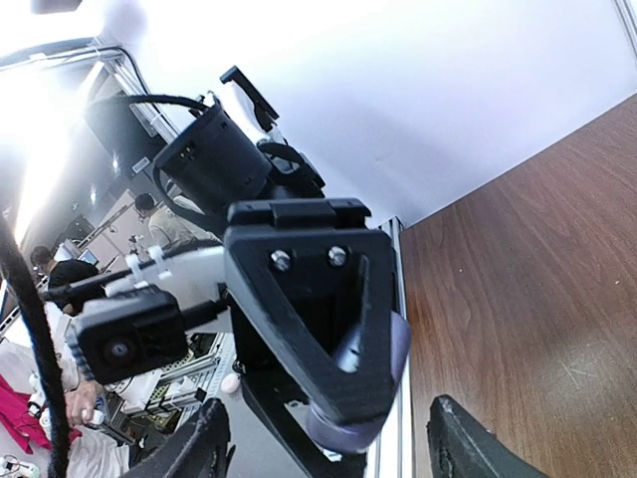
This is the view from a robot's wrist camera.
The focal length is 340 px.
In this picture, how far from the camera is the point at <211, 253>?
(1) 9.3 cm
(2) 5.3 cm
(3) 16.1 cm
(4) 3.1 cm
3
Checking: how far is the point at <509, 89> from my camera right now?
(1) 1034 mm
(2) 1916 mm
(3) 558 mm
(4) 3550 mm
3
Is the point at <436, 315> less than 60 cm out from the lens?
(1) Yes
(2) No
1
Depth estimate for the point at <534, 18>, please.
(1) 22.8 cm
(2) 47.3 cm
2
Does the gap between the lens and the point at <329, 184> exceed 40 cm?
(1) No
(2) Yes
2
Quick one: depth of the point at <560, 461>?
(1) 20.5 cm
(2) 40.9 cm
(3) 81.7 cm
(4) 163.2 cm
1
